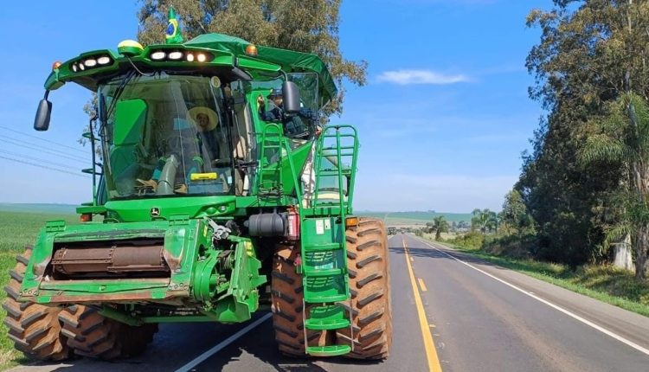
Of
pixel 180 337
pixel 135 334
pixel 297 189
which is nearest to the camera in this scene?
pixel 297 189

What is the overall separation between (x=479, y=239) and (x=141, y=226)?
70729mm

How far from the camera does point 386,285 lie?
6.27m

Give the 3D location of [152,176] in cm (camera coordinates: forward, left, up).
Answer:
(594, 197, 11)

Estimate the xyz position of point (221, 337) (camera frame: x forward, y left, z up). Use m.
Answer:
(7.88, 1.58, -2.32)

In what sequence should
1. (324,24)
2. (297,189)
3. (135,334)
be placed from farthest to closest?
(324,24)
(135,334)
(297,189)

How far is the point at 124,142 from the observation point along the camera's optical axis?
19.9 ft

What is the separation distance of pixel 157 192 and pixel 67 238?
1.12m

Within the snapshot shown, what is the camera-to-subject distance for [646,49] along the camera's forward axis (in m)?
23.2

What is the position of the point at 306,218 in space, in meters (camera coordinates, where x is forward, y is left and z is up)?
(6.00, 0.21, -0.38)

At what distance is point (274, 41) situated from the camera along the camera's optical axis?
20.1 metres

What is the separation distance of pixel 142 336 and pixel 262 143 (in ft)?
10.2

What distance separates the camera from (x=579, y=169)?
25297mm

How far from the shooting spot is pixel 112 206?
586 cm

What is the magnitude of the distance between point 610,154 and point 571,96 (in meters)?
7.86

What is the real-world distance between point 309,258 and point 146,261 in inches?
70.4

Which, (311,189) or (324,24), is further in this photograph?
(324,24)

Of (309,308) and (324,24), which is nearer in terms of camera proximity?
(309,308)

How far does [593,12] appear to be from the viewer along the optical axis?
24812mm

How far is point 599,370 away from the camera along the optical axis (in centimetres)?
655

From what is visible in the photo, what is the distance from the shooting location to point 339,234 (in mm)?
5891

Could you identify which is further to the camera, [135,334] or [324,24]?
[324,24]

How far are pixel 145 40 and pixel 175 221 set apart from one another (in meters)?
17.6
